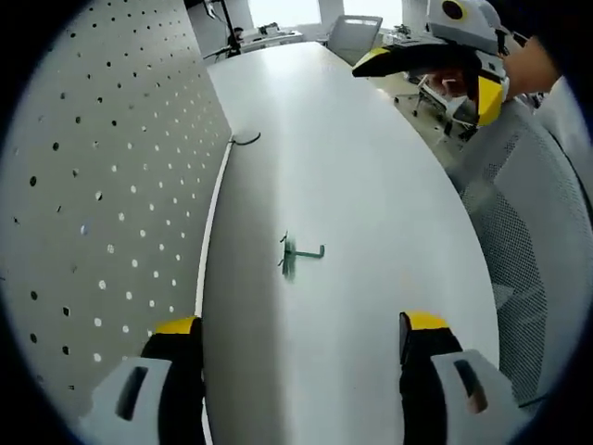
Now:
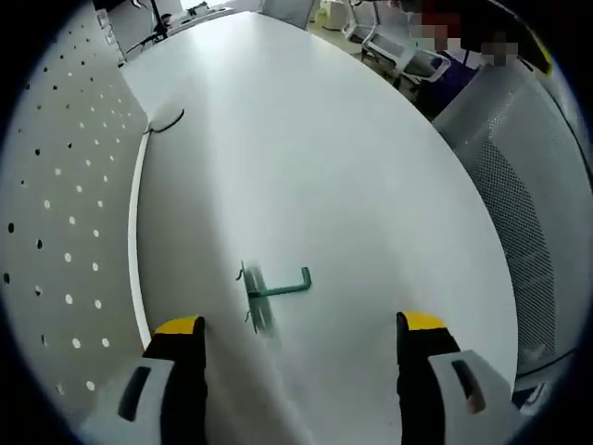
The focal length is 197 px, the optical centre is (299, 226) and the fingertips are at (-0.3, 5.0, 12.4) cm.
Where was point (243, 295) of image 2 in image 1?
[282, 250]
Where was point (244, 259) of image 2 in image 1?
[288, 230]
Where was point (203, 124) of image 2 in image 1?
[274, 142]
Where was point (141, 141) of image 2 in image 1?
[225, 149]
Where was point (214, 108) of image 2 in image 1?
[283, 128]
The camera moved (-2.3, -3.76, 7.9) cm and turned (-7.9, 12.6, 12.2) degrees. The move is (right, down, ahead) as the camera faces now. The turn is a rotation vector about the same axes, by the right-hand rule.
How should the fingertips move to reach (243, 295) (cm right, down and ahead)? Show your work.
Match in image 1: (282, 250)
Lens distortion: small
Without the rotation = (282, 250) rotated by (7.9, -12.6, -12.2) degrees = (240, 231)
Parallax in y = 231 - 295 = -64 px
Pixels from centre = 231 - 226 = 5 px
Depth = (focal length · move down - pixels from centre · move ahead) / parallax = (197 · (-3.76) - 5 · 7.9) / (-64) = (-740.72 - 39.5) / (-64) = -780.22 / (-64) = 12.2 cm
Right of the camera ≈ -3.7 cm
Down from the camera ≈ 4.6 cm
Offset = (right, down, depth) - fingertips = (-3.7, 4.6, 12.2) - (-0.3, 5.0, 12.4) = (-3.4, -0.4, -0.2) cm
Between the fingers? maybe
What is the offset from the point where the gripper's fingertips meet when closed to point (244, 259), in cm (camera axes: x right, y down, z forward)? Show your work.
Match in image 1: (288, 230)
Lens distortion: small
Without the rotation = (288, 230) rotated by (7.9, -12.6, -12.2) degrees = (242, 210)
Parallax in y = 210 - 259 = -49 px
Pixels from centre = 210 - 226 = -16 px
Depth = (focal length · move down - pixels from centre · move ahead) / parallax = (197 · (-3.76) - (-16) · 7.9) / (-49) = (-740.72 - (-126.4)) / (-49) = -614.32 / (-49) = 12.5 cm
Right of the camera ≈ -3.7 cm
Down from the camera ≈ 2.2 cm
Offset = (right, down, depth) - fingertips = (-3.7, 2.2, 12.5) - (-0.3, 5.0, 12.4) = (-3.4, -2.8, 0.1) cm
Between the fingers? no
